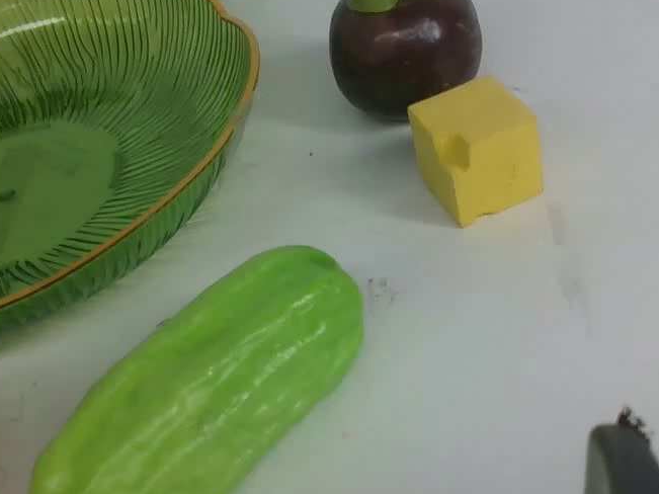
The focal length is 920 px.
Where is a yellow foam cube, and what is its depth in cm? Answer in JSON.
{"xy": [479, 151], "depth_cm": 31.3}
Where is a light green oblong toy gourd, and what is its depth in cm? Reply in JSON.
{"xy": [200, 404], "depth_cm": 24.4}
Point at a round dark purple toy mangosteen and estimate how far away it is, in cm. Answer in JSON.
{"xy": [404, 52], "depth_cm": 35.7}
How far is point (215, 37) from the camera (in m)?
0.41
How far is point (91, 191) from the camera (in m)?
0.40
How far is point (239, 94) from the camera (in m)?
0.36
